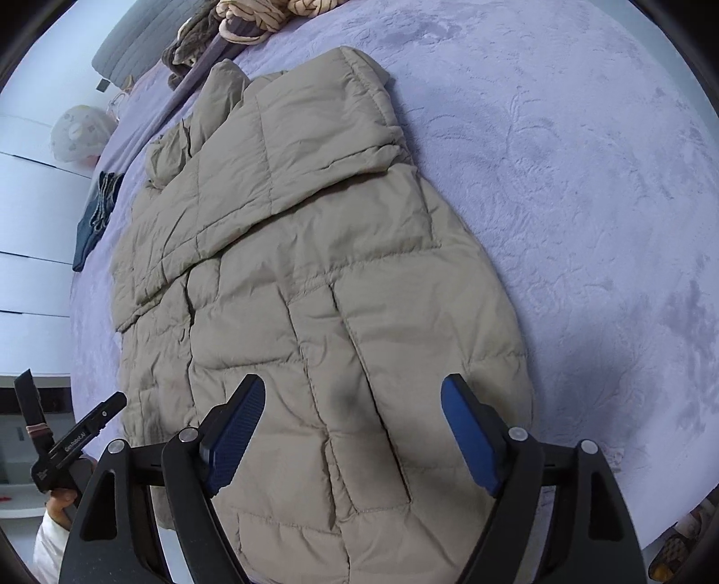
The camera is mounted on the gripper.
Question: The spot at pixel (x=557, y=262) closer than 12 inches to the lens?
Answer: yes

Question: Quick one: depth of the spot at pixel (x=235, y=440)? I need it in inches. A rough figure will do.
Answer: 3 inches

Question: Is the spot at pixel (x=505, y=409) further away from the camera than the spot at pixel (x=432, y=144)?
Answer: no

Question: How far from the camera would you say the spot at pixel (x=256, y=264) is? I need it in inches. A rough figure will do.
Answer: 8 inches

